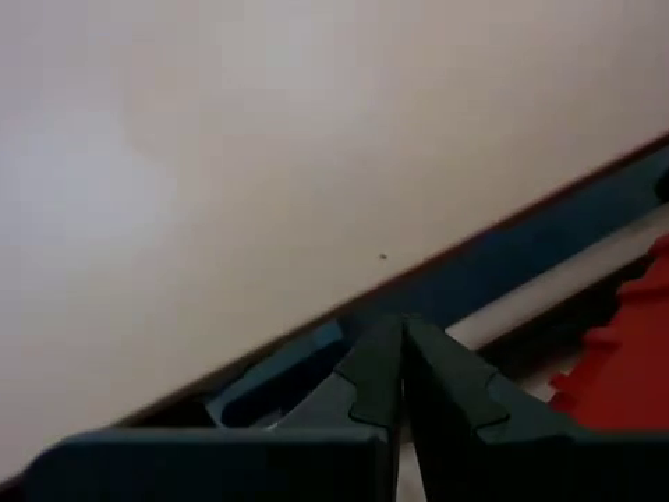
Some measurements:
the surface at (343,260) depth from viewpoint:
11.2 inches
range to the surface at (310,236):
11.6 inches
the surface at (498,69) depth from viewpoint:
11.2 inches
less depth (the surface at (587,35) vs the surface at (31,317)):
The surface at (587,35)
